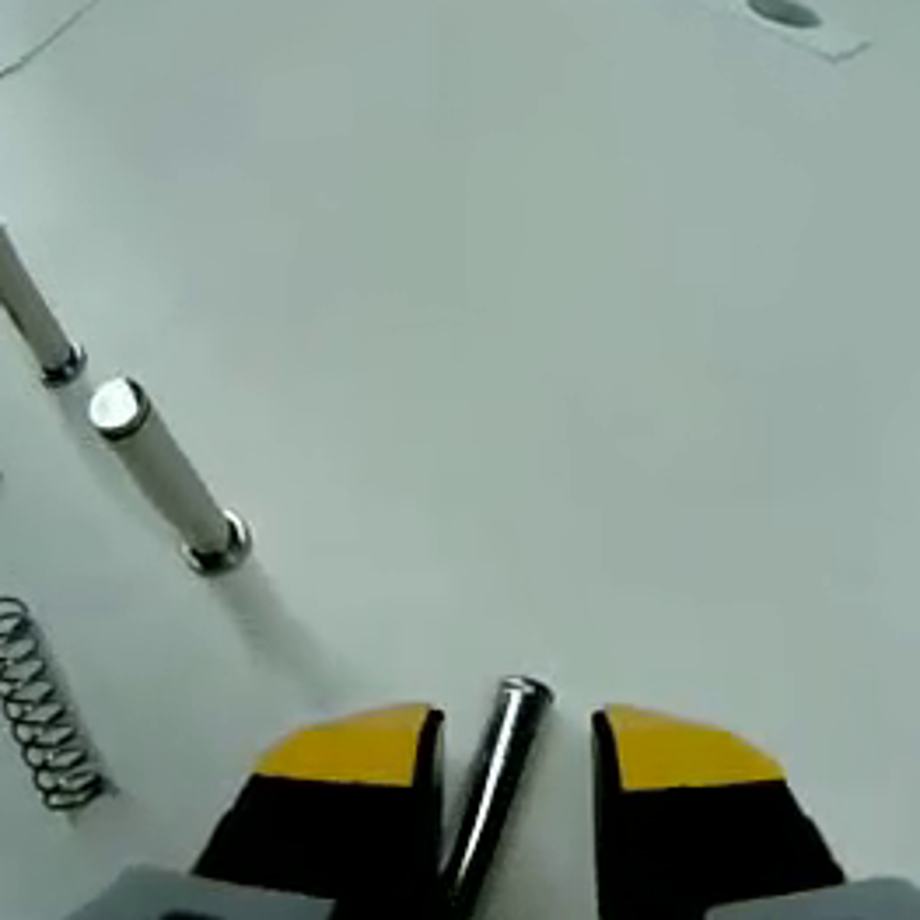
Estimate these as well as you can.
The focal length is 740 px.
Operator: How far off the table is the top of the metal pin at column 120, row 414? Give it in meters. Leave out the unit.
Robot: 0.058
